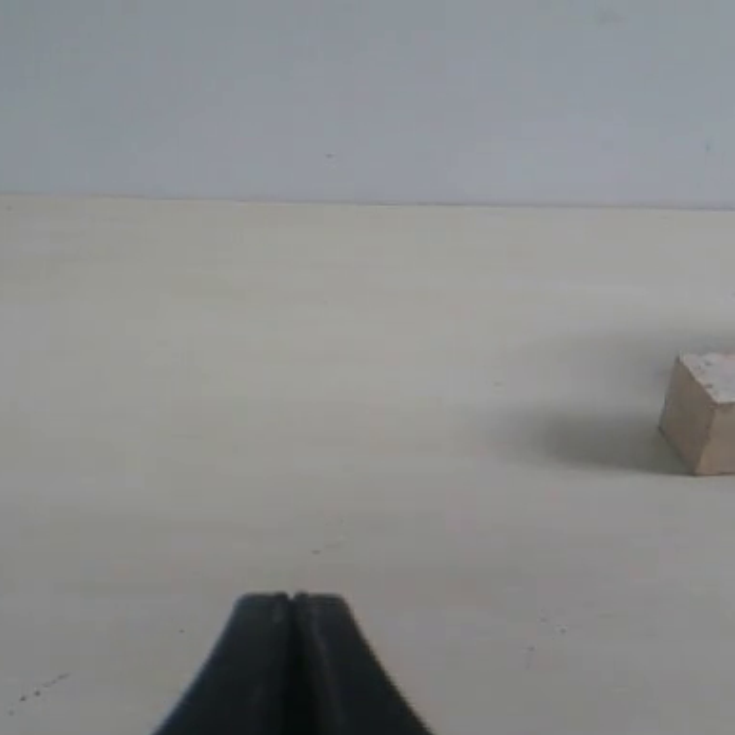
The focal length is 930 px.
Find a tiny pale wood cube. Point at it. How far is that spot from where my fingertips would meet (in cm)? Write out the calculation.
Where the fingertips would meet: pixel (303, 664), depth ≈ 12.0 cm
Tiny pale wood cube: pixel (732, 414), depth ≈ 40.0 cm
Ahead = object depth − fingertip depth = 40.0 − 12.0 = 28.0 cm
Right of the fingertips ≈ 18.6 cm
Down from the fingertips ≈ -3.2 cm
Straight-line distance = √(ahead² + right² + down²) = √(28.0² + 18.6² + (-3.2)²) = 33.8 cm
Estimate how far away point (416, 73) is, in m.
0.61
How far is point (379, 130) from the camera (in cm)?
63.5
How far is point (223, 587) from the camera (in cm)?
36.6
